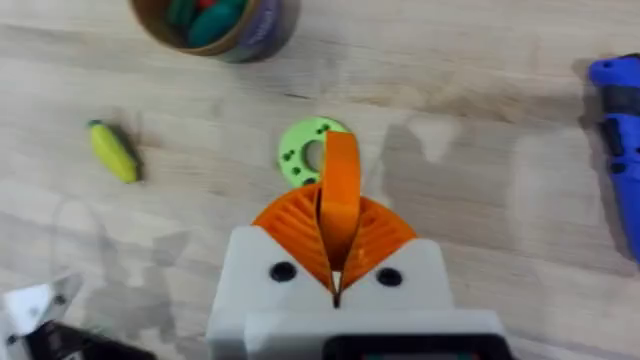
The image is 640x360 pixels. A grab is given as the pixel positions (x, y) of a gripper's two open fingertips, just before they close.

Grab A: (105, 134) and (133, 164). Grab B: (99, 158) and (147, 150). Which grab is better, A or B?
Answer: B

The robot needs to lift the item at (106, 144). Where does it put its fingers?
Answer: [[105, 173], [127, 114]]

